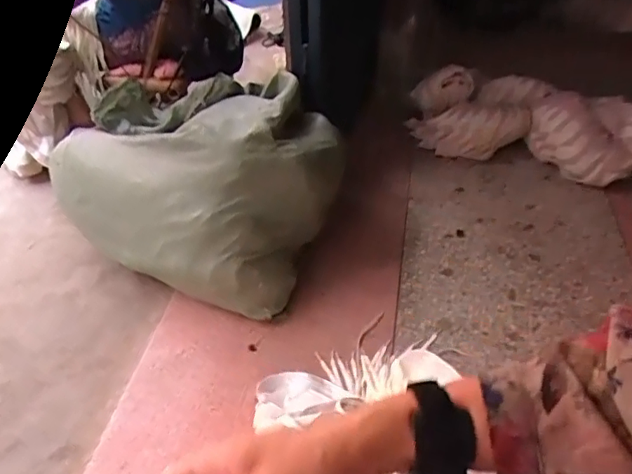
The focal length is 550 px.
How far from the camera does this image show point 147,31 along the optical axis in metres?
1.54

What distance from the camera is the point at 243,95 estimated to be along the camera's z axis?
4.227 ft

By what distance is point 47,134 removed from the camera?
1.62 metres

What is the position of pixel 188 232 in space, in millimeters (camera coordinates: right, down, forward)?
(-255, -9, 1099)

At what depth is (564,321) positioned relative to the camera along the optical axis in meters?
1.21

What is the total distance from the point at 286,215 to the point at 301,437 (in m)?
0.93

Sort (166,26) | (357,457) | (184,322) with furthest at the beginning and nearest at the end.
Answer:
1. (166,26)
2. (184,322)
3. (357,457)

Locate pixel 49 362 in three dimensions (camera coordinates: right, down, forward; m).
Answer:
(-0.574, 0.270, 1.188)

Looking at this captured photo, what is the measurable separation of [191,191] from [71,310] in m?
0.43

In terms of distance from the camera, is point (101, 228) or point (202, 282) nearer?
point (202, 282)

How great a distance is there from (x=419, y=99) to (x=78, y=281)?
1.12 m

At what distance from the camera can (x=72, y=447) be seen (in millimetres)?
1022

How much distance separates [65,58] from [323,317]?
1.08m

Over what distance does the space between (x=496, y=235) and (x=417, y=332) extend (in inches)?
16.54

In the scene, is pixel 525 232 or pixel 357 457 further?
pixel 525 232

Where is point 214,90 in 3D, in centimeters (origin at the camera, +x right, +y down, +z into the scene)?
(-22.6, -32.6, 122.3)

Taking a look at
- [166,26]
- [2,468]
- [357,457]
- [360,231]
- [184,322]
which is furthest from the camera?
[166,26]

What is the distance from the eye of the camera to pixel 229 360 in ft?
3.80

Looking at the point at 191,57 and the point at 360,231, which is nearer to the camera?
the point at 360,231

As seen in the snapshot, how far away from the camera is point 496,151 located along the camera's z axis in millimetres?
1742

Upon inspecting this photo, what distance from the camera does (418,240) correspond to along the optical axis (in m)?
1.42

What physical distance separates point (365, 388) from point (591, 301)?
56.2 cm

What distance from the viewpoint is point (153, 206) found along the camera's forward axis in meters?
1.15
